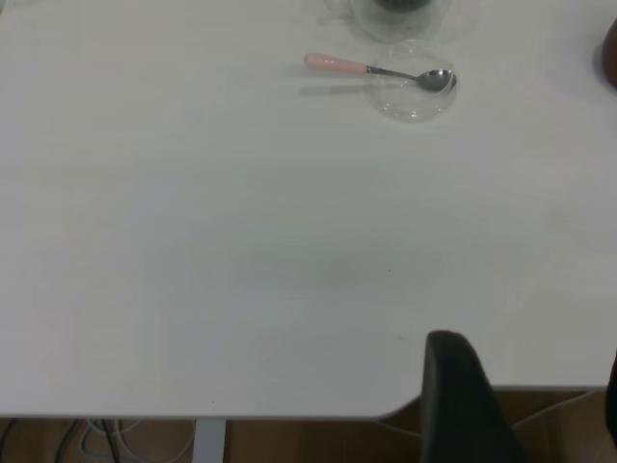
Along the camera's viewing axis, the point at (23, 252) is 20.3 inches out.
From the viewpoint of this photo, the point at (430, 41) is 23.7 inches away.
The camera is separated from the point at (156, 317) by 19.2 inches.
In camera coordinates, the point at (35, 121) has a depth of 22.6 inches.
